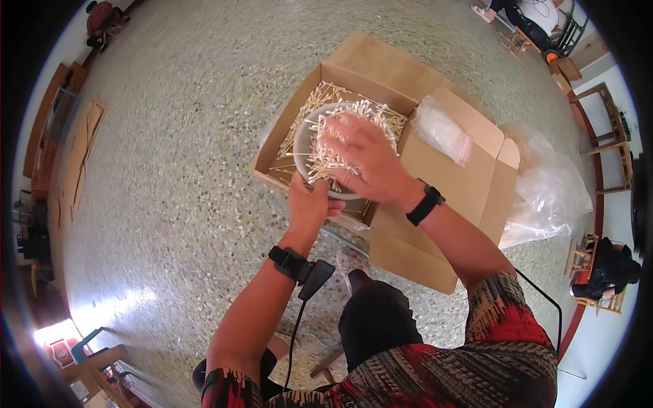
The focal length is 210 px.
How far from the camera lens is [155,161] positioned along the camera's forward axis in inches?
29.00

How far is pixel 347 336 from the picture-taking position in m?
0.31

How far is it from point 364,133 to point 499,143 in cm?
41.0

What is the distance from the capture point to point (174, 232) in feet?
2.37

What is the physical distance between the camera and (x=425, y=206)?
0.983ft

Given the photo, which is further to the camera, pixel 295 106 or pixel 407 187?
pixel 295 106

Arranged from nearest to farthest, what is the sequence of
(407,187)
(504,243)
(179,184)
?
(407,187) < (504,243) < (179,184)

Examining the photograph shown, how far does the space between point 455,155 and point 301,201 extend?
0.36 m

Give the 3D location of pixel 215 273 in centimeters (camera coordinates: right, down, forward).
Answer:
(-46.3, 27.2, 72.1)

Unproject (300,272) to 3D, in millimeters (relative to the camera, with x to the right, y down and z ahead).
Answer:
(-44, 100, 301)

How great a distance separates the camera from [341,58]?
518mm

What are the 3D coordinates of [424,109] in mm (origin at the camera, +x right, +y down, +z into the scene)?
(212, -218, 404)

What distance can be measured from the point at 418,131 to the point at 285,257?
36.6 centimetres

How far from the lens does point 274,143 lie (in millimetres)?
463

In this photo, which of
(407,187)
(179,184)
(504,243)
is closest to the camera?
(407,187)

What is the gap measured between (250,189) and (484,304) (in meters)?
0.77

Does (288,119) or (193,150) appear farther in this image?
(193,150)

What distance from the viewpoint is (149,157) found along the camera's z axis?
2.410 feet

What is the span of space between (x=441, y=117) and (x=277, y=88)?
68.3 cm

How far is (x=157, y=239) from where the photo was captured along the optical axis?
713mm

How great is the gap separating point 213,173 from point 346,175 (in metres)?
0.67

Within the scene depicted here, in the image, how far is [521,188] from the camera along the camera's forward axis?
38.8 centimetres
